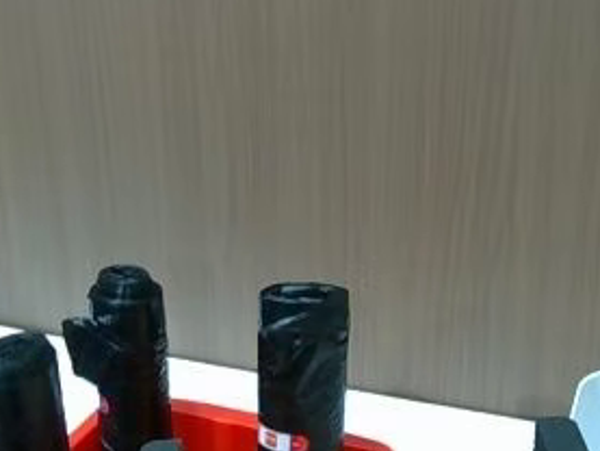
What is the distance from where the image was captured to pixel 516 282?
59.4 cm

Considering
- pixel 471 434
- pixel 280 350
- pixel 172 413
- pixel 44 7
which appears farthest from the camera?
pixel 44 7

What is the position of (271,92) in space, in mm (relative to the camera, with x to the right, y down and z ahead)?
(-20, -96, 610)

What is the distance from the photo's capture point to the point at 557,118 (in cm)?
54.6

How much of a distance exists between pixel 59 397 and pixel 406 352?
1.036 feet

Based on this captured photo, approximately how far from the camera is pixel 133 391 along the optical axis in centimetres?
46.6

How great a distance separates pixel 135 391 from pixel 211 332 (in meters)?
0.231

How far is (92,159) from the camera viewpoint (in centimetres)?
68.1

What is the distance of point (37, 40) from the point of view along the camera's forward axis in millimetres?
662

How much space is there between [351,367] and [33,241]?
0.288 metres

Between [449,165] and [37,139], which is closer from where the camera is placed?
[449,165]

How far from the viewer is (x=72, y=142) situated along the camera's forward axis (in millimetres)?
682

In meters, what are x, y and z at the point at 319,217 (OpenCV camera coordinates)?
(0.015, -0.006, 0.630)

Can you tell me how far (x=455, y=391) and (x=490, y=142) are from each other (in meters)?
0.194

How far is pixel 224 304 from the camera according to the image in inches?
26.93

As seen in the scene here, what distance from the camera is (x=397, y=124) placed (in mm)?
585

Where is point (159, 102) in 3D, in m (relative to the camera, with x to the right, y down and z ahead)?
(-0.105, -0.092, 0.643)

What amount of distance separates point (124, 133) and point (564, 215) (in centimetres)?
33.3

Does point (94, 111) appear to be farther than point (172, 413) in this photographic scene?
Yes

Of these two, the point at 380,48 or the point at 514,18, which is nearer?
the point at 514,18

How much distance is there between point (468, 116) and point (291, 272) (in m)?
0.184

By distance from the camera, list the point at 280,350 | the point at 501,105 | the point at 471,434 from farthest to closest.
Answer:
the point at 471,434, the point at 501,105, the point at 280,350

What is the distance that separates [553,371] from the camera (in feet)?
1.995
